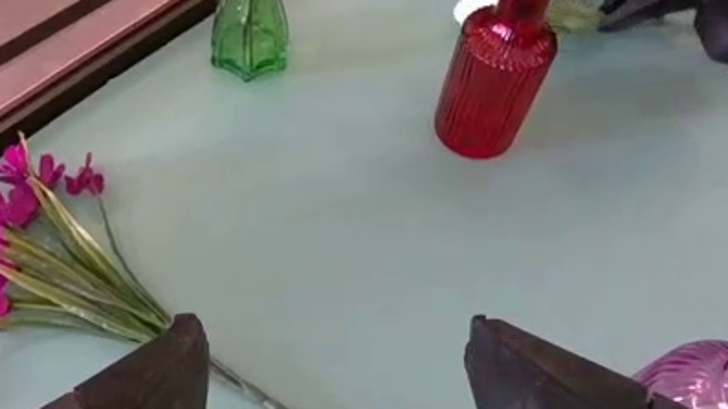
- Distance between point <514, 120> and point <646, 52> please
(in millimetres)
- 177 mm
- Find the distance between point <514, 120> and the camera. (in millimetres)
- 409 mm
- Camera-to-point <455, 398> range in millimetres?
- 338 mm
- Point <501, 246> — depth in millimetres?
- 398 mm
- Please report the distance between the lens and point <622, 158>. (in millimetres)
- 450 mm
- From where this photo was taken, how far away is point <131, 154> in millimetres?
- 407 mm
